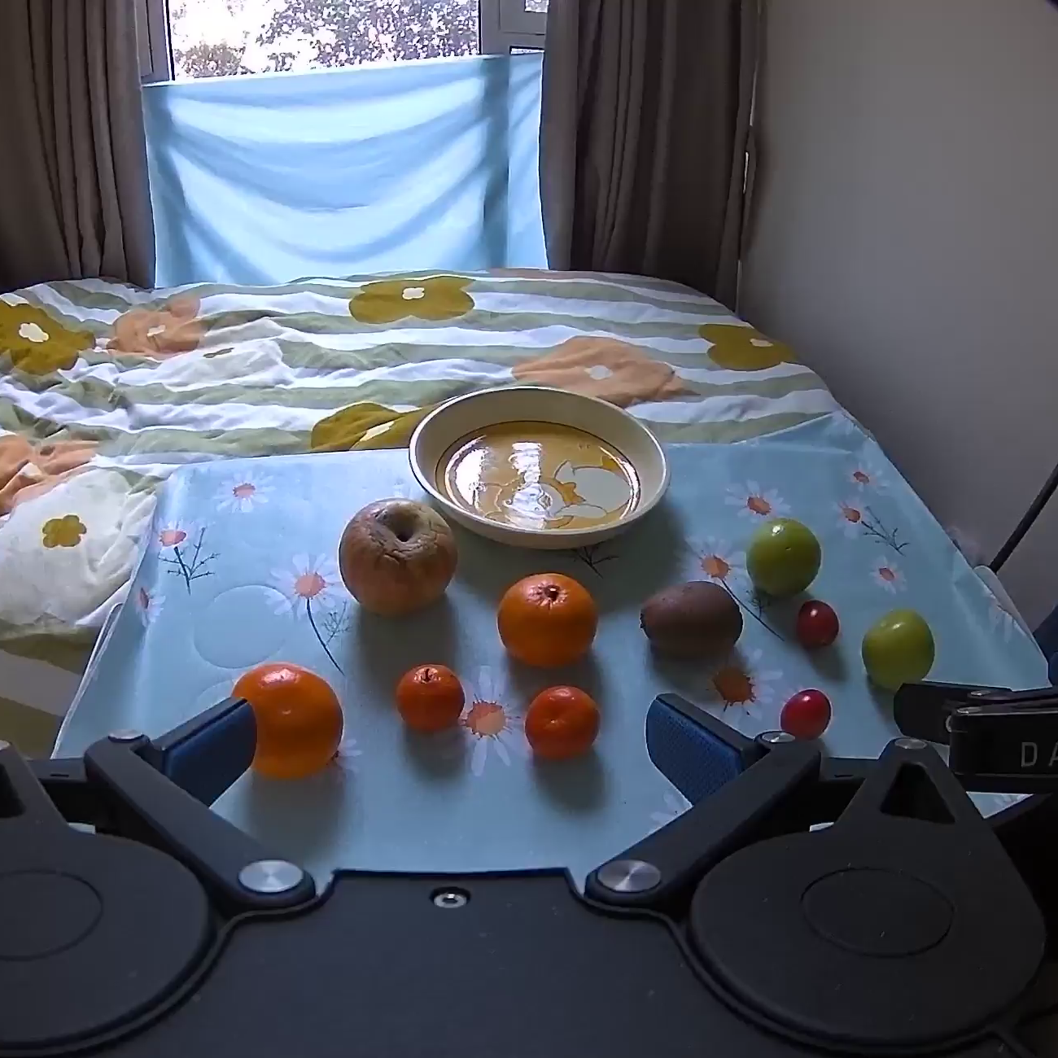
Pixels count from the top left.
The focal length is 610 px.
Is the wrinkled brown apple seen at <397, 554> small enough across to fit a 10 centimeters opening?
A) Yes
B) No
A
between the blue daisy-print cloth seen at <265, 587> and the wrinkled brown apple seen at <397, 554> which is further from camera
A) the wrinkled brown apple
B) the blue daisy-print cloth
B
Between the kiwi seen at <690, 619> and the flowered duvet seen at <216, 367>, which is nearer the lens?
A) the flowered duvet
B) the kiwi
B
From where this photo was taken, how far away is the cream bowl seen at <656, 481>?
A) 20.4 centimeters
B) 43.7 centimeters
B
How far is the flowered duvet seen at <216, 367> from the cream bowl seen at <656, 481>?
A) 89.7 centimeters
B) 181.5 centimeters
A
